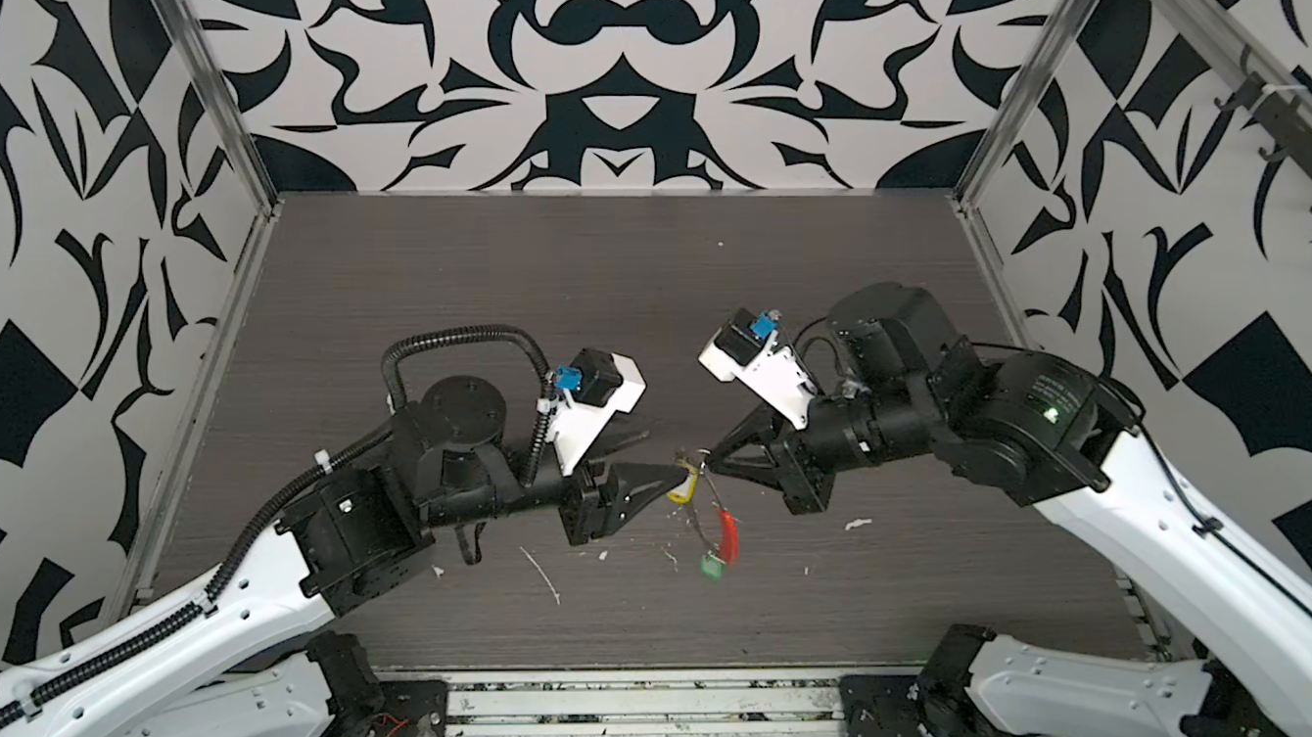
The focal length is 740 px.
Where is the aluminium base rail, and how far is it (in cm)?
(498, 721), 76.2 cm
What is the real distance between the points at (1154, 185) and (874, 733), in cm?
69.2
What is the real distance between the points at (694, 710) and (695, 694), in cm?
1.6
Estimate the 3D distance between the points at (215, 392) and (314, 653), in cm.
49.6
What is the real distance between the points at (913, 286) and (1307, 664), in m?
0.272
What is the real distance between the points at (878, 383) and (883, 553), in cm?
47.8
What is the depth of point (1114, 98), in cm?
94.1
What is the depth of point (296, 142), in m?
1.211
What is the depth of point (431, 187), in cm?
125.6
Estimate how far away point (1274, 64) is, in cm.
72.0
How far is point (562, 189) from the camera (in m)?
1.271
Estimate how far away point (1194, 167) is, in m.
0.820
